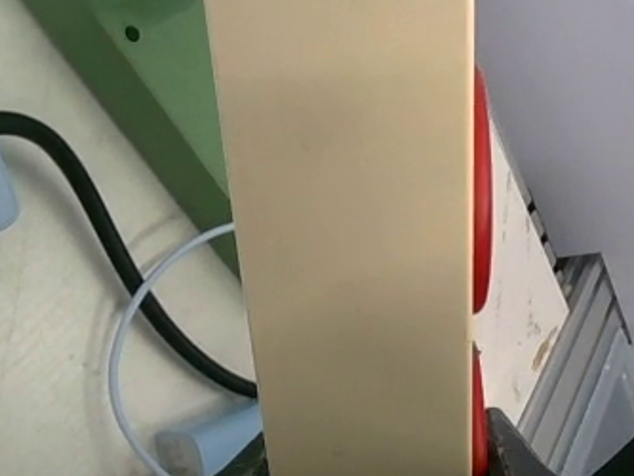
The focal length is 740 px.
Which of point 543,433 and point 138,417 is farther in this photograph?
point 543,433

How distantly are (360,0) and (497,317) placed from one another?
16.54 inches

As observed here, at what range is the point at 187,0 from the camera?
0.280 m

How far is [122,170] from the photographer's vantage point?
0.291 m

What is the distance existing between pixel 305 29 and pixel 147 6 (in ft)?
0.673

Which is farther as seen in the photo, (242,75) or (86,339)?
(86,339)

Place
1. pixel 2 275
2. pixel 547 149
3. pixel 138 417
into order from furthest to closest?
pixel 547 149
pixel 138 417
pixel 2 275

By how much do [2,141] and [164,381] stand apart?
0.101 meters

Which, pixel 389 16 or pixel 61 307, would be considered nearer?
pixel 389 16

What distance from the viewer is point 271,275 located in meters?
0.089

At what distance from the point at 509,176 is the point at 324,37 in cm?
44.6

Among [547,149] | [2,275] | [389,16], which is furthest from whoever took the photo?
[547,149]

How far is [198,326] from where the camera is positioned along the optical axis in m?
0.306

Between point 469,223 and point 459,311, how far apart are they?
0.036 ft

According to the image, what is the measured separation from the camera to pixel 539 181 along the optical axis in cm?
56.9

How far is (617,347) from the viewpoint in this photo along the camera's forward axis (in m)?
0.597

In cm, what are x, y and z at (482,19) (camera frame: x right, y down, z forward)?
(11.5, -15.1, 51.3)

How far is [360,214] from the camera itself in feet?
0.279

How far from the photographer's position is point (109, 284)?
11.08 inches

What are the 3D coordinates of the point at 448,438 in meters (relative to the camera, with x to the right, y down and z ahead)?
(0.017, 0.026, 0.094)

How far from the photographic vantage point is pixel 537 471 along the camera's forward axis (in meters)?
0.101

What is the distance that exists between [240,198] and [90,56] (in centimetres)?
20.5

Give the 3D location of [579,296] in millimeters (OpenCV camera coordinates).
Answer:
(208, 45, 565)
